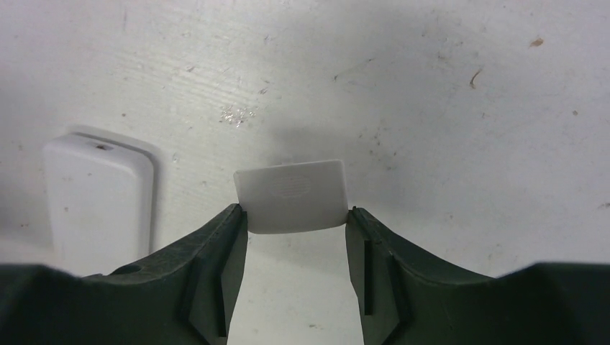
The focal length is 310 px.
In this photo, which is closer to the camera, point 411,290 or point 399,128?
point 411,290

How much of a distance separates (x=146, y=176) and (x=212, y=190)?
0.04 meters

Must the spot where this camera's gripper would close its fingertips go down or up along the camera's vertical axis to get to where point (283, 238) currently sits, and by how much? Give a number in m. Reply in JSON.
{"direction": "down", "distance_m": 0.024}

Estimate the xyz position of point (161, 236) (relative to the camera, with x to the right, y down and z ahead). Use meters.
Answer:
(-0.092, 0.042, 0.203)

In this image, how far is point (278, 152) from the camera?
0.559ft

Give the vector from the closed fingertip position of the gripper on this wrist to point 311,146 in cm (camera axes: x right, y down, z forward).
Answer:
(0.8, -3.2, 1.9)

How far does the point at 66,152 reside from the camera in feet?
0.52

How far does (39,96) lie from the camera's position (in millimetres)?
164

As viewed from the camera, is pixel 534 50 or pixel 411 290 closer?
pixel 411 290

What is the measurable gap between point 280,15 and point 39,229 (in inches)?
8.23

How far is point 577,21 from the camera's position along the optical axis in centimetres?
13.4

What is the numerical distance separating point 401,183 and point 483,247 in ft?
0.23

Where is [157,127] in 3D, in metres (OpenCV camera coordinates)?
(-0.079, -0.024, 0.168)

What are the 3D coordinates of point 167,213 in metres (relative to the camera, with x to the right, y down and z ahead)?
(-0.084, 0.026, 0.194)

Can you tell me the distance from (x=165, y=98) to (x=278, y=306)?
160mm

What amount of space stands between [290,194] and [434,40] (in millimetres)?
96

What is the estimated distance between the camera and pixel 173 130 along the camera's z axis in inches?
6.63

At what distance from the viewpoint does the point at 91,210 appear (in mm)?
177

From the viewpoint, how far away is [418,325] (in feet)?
0.21

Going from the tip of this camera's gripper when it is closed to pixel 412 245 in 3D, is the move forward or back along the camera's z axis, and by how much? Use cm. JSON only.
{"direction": "back", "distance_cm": 5.6}

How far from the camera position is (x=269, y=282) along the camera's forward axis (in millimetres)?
215

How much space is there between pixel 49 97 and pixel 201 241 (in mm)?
138

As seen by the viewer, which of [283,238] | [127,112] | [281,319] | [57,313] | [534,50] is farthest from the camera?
[281,319]

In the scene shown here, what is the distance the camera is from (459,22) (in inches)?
5.39

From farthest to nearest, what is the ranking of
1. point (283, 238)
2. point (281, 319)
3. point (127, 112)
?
point (281, 319), point (283, 238), point (127, 112)

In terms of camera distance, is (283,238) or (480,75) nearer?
(480,75)

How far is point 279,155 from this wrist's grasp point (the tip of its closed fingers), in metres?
0.04
